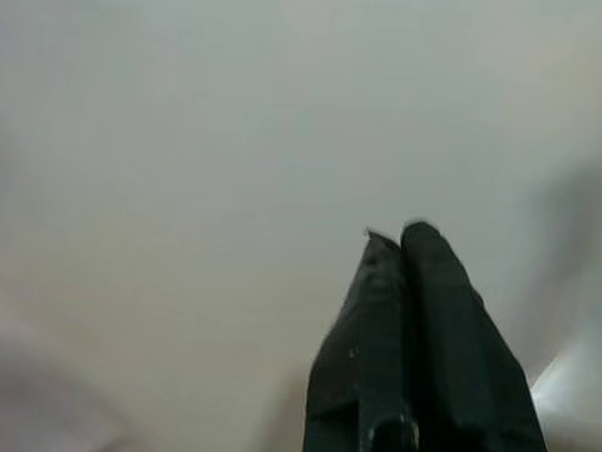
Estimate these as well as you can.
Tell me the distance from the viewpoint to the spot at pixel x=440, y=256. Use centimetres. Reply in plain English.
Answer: The spot at pixel x=440, y=256 lies at roughly 8.4 centimetres from the camera.
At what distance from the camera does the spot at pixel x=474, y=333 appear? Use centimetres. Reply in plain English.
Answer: The camera sees the spot at pixel x=474, y=333 at a depth of 7.0 centimetres.
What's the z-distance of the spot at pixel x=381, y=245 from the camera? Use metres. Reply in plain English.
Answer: The distance from the camera to the spot at pixel x=381, y=245 is 0.096 metres.
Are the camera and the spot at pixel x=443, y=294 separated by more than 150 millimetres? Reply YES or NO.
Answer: NO
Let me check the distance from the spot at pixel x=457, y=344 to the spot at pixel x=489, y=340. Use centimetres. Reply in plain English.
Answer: Going straight from the spot at pixel x=457, y=344 to the spot at pixel x=489, y=340 covers 0.7 centimetres.
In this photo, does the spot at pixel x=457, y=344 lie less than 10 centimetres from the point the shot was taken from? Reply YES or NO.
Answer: YES
